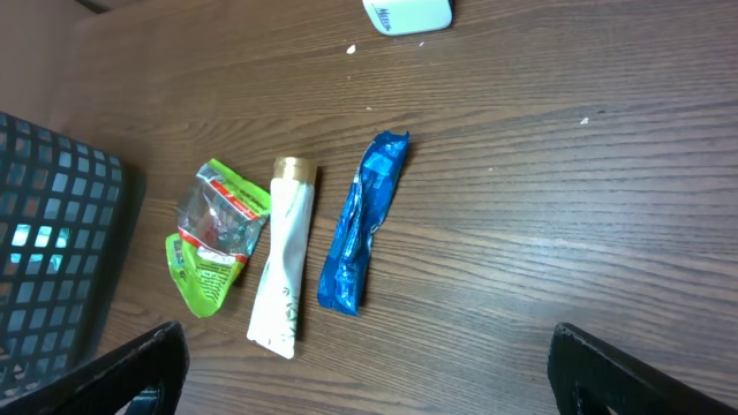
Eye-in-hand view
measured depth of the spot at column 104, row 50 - 75 cm.
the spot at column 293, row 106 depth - 48 cm.
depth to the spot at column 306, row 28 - 50 cm.
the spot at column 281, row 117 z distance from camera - 49 cm.
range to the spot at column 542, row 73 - 35 cm.
